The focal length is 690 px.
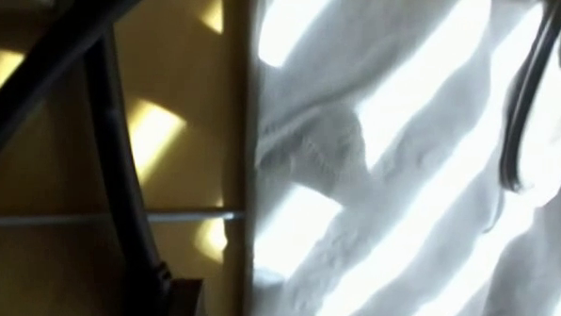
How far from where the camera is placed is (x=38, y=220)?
0.510 feet

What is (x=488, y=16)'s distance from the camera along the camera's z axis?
18.3cm

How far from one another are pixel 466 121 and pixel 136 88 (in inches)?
3.43

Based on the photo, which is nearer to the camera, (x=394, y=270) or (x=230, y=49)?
(x=230, y=49)

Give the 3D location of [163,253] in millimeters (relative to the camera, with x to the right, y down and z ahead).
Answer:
(-29, 23, 168)

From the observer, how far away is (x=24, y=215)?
154 millimetres

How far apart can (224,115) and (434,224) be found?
0.066 m

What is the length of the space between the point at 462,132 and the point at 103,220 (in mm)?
96

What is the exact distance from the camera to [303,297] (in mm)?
179

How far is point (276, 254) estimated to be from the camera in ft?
0.572

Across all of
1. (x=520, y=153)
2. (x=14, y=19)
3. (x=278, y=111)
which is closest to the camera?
(x=14, y=19)

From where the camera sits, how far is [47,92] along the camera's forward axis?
0.498 ft

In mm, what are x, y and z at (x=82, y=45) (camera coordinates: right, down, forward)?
(-39, -22, 138)

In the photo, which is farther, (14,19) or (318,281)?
(318,281)

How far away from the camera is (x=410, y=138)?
0.181 metres

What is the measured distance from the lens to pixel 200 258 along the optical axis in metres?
0.172

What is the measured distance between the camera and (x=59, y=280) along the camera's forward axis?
0.526 ft

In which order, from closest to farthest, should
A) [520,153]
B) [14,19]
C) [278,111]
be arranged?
[14,19], [278,111], [520,153]

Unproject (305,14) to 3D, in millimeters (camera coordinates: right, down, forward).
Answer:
(6, -33, 166)

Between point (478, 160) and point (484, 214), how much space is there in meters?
0.016

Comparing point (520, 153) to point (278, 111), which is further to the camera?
point (520, 153)

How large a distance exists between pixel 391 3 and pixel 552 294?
101 mm
